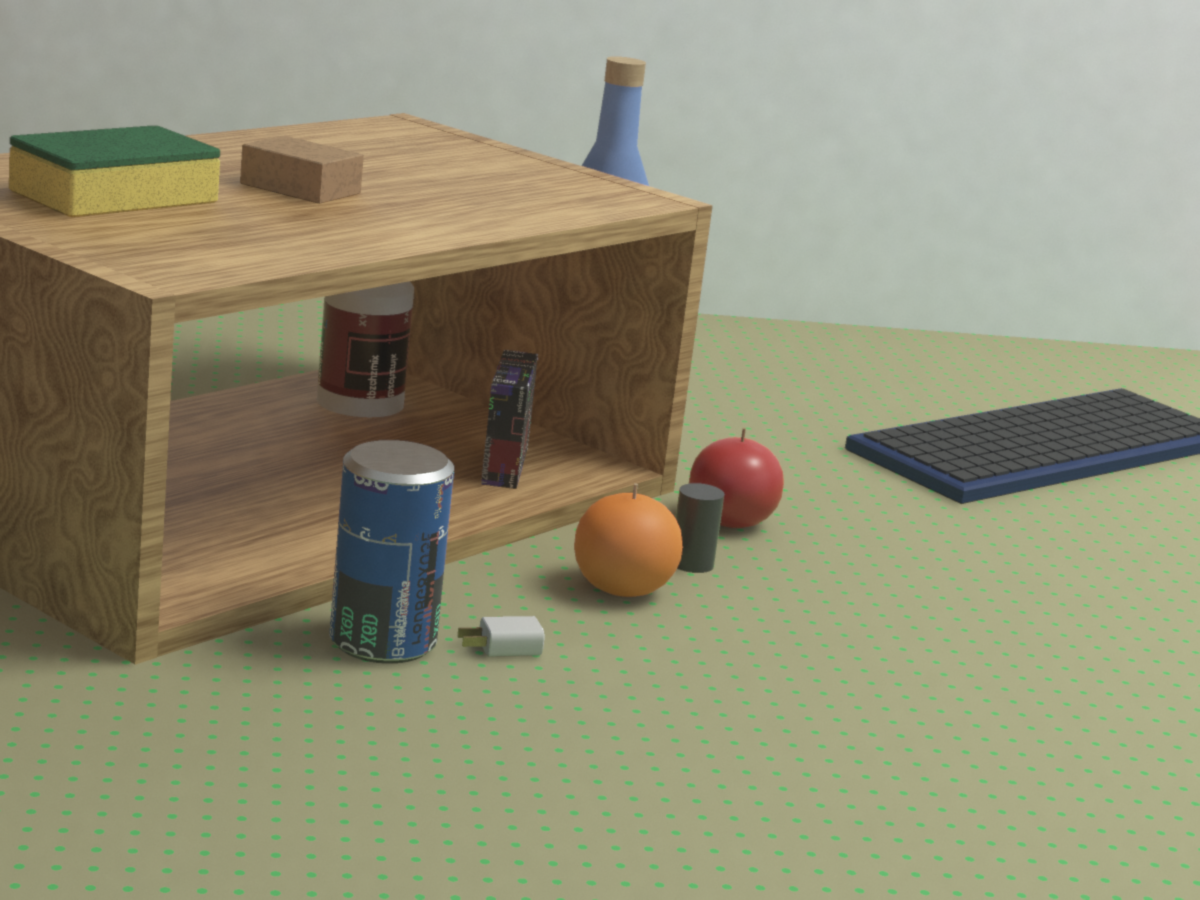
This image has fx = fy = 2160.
**Question:** In terms of distance to the camera, which is greater: the keyboard at [1032, 444] or the can at [390, 551]?
**Answer:** The keyboard.

**Question:** In terms of distance to the camera, which is greater: pixel [584, 146] or pixel [931, 636]?
**Answer:** Pixel [584, 146].

**Question:** In terms of distance to the camera, which is greater: the sponge at [113, 170] or pixel [985, 415]?
**Answer:** Pixel [985, 415].

**Question:** In terms of distance to the camera, which is greater: pixel [650, 465] or pixel [1019, 42]?
**Answer:** Pixel [1019, 42].

**Question:** In terms of distance to the camera, which is greater: pixel [355, 595] or pixel [1178, 554]?
**Answer:** Pixel [1178, 554].

**Question:** For the log: distance between the cylinder at [699, 525] and the sponge at [113, 170]?
**Answer:** 45 centimetres.

**Question:** Along the viewing direction, how far away is the cylinder at [699, 525]?
**Answer:** 148 centimetres.

